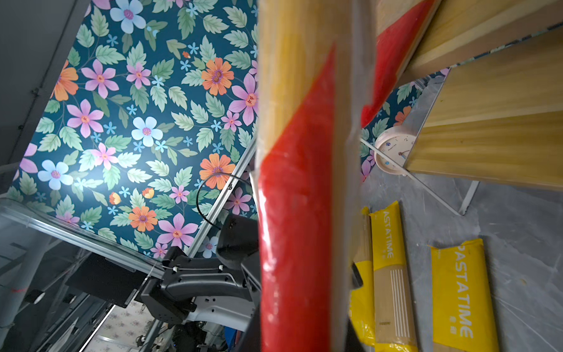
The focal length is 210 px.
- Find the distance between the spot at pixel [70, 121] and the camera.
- Approximately 673 millimeters.
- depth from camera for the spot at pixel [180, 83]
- Approximately 665 millimeters.
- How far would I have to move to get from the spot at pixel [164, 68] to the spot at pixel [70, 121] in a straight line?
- Approximately 311 millimeters.
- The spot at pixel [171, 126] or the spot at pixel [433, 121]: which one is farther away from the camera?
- The spot at pixel [171, 126].
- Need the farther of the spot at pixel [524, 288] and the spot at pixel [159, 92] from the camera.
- The spot at pixel [159, 92].
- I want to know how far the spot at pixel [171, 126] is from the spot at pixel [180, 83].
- Approximately 129 millimeters.
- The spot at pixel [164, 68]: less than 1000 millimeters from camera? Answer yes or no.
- Yes.
